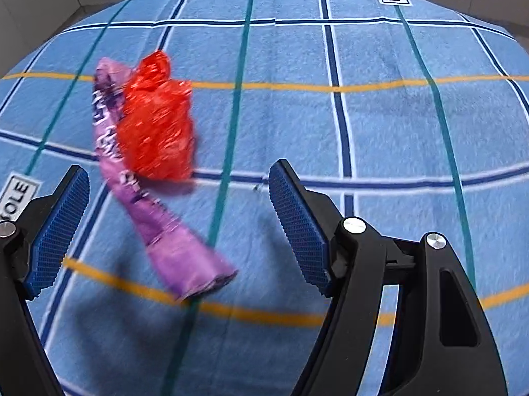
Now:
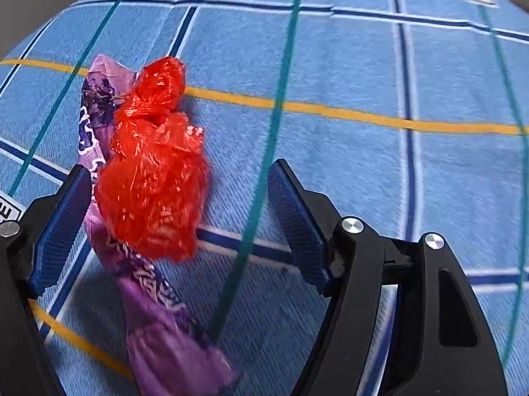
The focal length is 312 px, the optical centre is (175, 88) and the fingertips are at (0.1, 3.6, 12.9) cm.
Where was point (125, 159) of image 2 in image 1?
[136, 111]
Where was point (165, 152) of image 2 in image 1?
[168, 97]
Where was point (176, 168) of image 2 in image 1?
[175, 108]
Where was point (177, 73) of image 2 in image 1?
[167, 60]
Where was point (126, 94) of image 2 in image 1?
[126, 83]
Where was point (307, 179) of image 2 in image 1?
[264, 130]
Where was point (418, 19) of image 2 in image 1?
[342, 21]
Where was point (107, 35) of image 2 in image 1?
[100, 51]
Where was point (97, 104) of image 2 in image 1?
[103, 93]
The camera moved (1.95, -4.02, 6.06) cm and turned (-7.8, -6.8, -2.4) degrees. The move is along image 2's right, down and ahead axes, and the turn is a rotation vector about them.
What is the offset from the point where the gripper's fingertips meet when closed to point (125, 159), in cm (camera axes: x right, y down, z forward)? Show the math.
In image 1: (136, 111)
Lens distortion: small
Without the rotation = (136, 111) rotated by (7.8, 6.8, 2.4) degrees = (173, 68)
Shift in y = 68 - 159 = -91 px
Pixels from centre = 68 - 88 = -20 px
Depth = (focal length * move down - pixels from centre * move ahead) / shift = (312 * (-4.02) - (-20) * 6.06) / (-91) = (-1254.24 - (-121.2)) / (-91) = -1133.04 / (-91) = 12.5 cm
Right of the camera = (x - centre x) * depth / focal length = (125 - 175) * 12.5 / 312 = -2.0 cm
Down from the camera = (y - centre y) * depth / focal length = (159 - 88) * 12.5 / 312 = 2.8 cm
Offset = (right, down, depth) - fingertips = (-2.0, 2.8, 12.5) - (0.1, 3.6, 12.9) = (-2.1, -0.8, -0.4) cm
If I closed now, would that point be between the fingertips? maybe
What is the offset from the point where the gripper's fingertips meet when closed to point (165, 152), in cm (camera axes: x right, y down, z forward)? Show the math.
In image 1: (168, 97)
Lens distortion: small
Without the rotation = (168, 97) rotated by (7.8, 6.8, 2.4) degrees = (206, 55)
Shift in y = 55 - 152 = -97 px
Pixels from centre = 55 - 88 = -33 px
Depth = (focal length * move down - pixels from centre * move ahead) / shift = (312 * (-4.02) - (-33) * 6.06) / (-97) = (-1254.24 - (-199.98)) / (-97) = -1054.26 / (-97) = 10.9 cm
Right of the camera = (x - centre x) * depth / focal length = (165 - 175) * 10.9 / 312 = -0.3 cm
Down from the camera = (y - centre y) * depth / focal length = (152 - 88) * 10.9 / 312 = 2.2 cm
Offset = (right, down, depth) - fingertips = (-0.3, 2.2, 10.9) - (0.1, 3.6, 12.9) = (-0.4, -1.4, -2.0) cm
If I closed now, would that point be between the fingertips? no
